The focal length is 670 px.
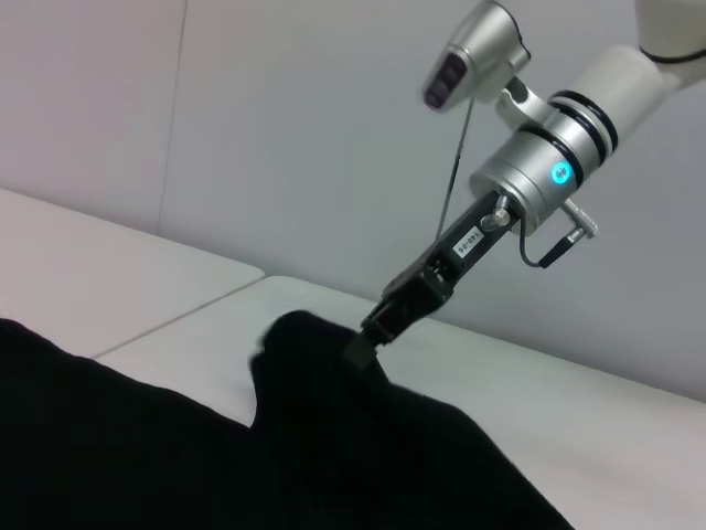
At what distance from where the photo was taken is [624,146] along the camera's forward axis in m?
0.73

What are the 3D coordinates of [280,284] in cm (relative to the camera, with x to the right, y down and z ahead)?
(-8.0, 1.9, 83.1)

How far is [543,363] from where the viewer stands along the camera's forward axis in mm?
758

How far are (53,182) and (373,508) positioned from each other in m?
0.73

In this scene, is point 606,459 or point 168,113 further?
point 168,113

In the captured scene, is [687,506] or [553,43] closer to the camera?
[687,506]

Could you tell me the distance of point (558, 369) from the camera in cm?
75.2

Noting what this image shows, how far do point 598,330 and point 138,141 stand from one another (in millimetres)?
624

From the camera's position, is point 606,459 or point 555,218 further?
point 555,218

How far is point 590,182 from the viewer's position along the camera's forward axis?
74.5cm

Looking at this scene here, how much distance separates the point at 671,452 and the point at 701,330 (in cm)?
19.1

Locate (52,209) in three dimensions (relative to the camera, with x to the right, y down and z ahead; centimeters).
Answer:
(-39.7, -8.1, 92.0)

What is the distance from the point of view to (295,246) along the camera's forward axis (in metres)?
0.87

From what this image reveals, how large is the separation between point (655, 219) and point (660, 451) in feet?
0.84

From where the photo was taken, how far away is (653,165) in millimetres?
722

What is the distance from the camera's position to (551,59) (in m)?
0.73

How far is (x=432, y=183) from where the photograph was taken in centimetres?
79.8
